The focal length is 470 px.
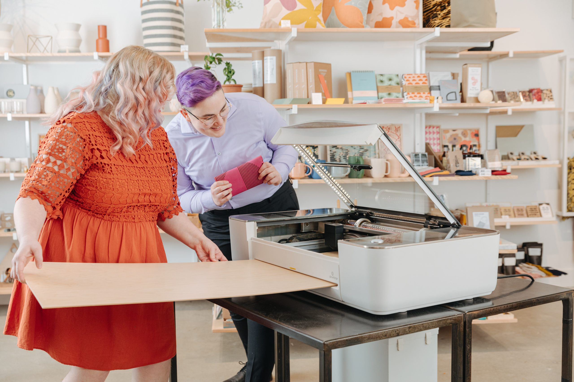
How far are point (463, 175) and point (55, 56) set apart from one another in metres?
3.16

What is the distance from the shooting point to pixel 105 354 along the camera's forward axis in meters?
1.29

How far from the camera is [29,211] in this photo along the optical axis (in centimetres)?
116

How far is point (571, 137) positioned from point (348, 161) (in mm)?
3181

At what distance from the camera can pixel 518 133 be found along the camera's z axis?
4.04 meters

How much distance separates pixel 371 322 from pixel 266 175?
0.88 metres

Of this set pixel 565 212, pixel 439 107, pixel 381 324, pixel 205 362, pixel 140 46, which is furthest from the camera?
pixel 565 212

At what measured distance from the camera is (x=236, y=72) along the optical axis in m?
3.80

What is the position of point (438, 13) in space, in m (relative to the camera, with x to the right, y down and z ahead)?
(1.09, -1.28, 3.39)

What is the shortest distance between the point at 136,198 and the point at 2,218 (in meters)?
2.96

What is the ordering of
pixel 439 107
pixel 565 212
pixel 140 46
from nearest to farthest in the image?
1. pixel 140 46
2. pixel 439 107
3. pixel 565 212

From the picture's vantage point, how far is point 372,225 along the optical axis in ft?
4.94

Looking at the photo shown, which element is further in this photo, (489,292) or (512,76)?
(512,76)

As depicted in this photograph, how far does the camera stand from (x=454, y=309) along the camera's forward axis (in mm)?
1147

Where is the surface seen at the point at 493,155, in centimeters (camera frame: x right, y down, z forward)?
(162, -28, 369)

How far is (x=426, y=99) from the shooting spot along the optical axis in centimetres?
324

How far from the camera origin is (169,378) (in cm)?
179

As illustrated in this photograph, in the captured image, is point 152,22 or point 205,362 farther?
point 152,22

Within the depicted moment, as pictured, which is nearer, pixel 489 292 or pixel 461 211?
pixel 489 292

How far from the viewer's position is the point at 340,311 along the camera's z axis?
1.15m

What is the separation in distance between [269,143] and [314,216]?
624 millimetres

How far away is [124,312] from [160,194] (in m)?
0.36

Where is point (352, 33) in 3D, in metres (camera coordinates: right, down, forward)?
(0.44, -1.06, 3.14)
